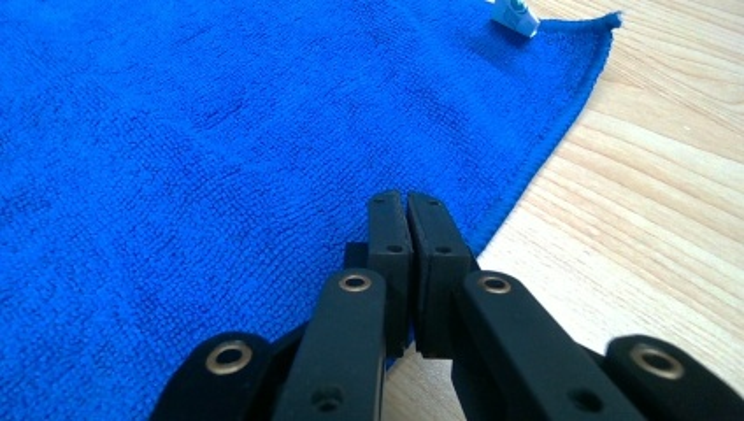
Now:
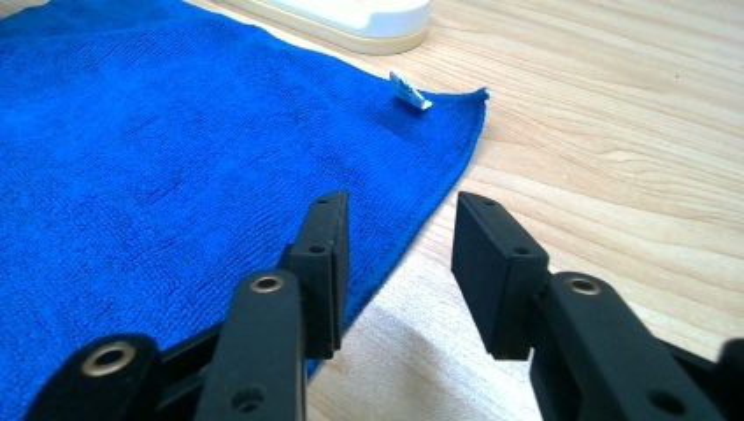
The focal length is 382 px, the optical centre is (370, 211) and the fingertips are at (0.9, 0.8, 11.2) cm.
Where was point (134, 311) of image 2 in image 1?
[202, 249]
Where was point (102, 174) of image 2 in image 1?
[152, 88]
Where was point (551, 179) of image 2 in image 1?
[671, 131]
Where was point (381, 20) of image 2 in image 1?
out of view
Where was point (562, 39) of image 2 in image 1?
out of view
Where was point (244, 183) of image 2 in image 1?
[321, 119]
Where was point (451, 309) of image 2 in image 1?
[557, 275]
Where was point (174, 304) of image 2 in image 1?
[250, 247]
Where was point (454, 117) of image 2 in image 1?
[565, 50]
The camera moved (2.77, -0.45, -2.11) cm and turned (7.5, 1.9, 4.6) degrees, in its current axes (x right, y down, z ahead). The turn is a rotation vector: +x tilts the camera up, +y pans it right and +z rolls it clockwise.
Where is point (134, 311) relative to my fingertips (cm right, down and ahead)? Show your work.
In image 1: (202, 249)
Lens distortion: small
With the camera's turn undone = (202, 249) rotated by (-7.5, -1.9, -4.6) degrees = (188, 316)
Parallax in x = 188 - 134 = 54 px
Pixels from centre = 188 - 370 = -182 px
Depth = (focal length * move right - pixels from centre * move ahead) / parallax = (382 * 2.77 - (-182) * (-2.11)) / 54 = (1058.14 - 384.02) / 54 = 674.12 / 54 = 12.5 cm
Right of the camera = (x - centre x) * depth / focal length = (134 - 370) * 12.5 / 382 = -7.7 cm
Down from the camera = (y - centre y) * depth / focal length = (311 - 211) * 12.5 / 382 = 3.3 cm
From the fingertips = (right, down, depth) - fingertips = (-7.7, 3.3, 12.5) - (0.9, 0.8, 11.2) = (-8.6, 2.5, 1.3) cm
If I closed now, would that point be between the fingertips? no
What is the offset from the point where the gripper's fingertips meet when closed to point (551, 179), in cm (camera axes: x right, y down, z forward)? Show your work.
In image 1: (671, 131)
Lens distortion: small
With the camera's turn undone = (671, 131) rotated by (-7.5, -1.9, -4.6) degrees = (640, 161)
Parallax in x = 640 - 551 = 89 px
Pixels from centre = 640 - 370 = 270 px
Depth = (focal length * move right - pixels from centre * move ahead) / parallax = (382 * 2.77 - 270 * (-2.11)) / 89 = (1058.14 - (-569.7)) / 89 = 1627.84 / 89 = 18.3 cm
Right of the camera = (x - centre x) * depth / focal length = (551 - 370) * 18.3 / 382 = 8.7 cm
Down from the camera = (y - centre y) * depth / focal length = (179 - 211) * 18.3 / 382 = -1.5 cm
From the fingertips = (right, down, depth) - fingertips = (8.7, -1.5, 18.3) - (0.9, 0.8, 11.2) = (7.8, -2.3, 7.1) cm
If I closed now, would that point be between the fingertips? no
